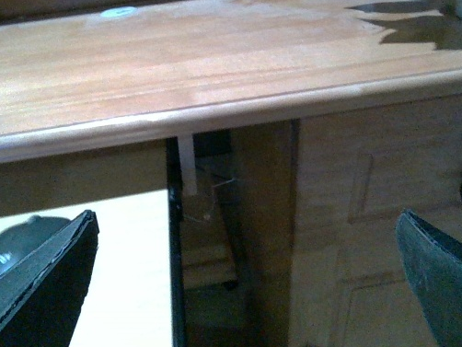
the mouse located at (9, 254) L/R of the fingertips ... left
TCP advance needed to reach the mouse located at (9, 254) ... 0.093 metres
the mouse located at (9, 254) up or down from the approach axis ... down
